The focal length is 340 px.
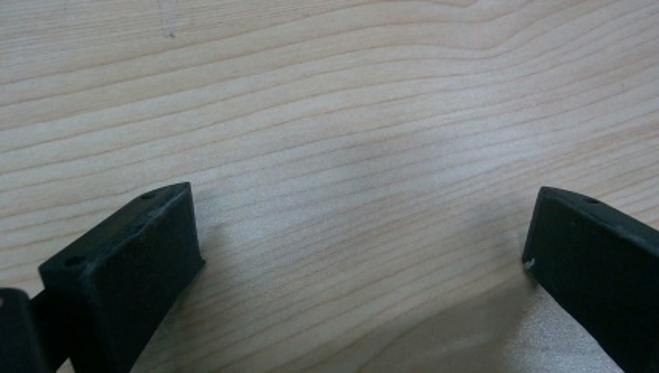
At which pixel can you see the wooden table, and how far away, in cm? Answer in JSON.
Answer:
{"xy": [311, 94], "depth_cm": 12.6}

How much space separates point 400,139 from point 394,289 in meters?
0.051

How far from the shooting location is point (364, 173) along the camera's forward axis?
11.3 cm

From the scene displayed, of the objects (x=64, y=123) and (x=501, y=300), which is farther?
(x=64, y=123)

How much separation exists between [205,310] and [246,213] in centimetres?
3.0

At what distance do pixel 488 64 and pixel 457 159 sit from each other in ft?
0.149

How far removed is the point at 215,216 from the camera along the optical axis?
0.108 m

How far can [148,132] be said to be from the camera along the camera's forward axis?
4.69 inches

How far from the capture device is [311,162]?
0.114m

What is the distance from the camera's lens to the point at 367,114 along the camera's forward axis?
122mm

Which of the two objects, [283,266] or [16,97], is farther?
[16,97]

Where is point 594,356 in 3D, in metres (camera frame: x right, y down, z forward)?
(0.056, 0.036, 0.071)

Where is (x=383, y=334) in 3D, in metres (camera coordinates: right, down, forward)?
(0.014, 0.040, 0.091)

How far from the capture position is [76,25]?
0.136 m

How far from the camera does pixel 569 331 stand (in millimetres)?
84

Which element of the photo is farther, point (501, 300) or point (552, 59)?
point (552, 59)

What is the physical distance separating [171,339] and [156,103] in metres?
0.082

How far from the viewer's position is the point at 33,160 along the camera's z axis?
11.5 centimetres
